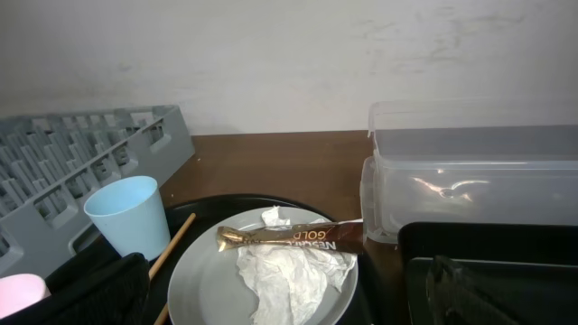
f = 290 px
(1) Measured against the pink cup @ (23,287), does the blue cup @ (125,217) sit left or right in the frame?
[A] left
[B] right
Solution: B
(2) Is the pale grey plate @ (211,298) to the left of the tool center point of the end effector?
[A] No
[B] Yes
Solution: B
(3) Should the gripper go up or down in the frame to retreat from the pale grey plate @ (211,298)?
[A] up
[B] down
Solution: A
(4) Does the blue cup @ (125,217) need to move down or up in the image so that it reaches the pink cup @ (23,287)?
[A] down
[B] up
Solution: A
